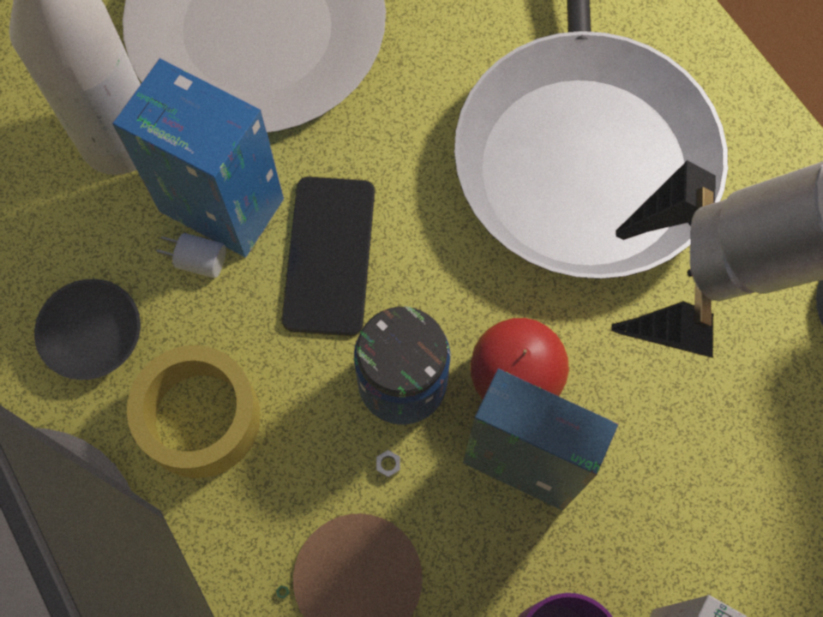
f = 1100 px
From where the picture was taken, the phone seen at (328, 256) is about ninety-eight centimetres away.
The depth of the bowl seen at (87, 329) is ninety-six centimetres.
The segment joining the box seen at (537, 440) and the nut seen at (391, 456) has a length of nineteen centimetres.
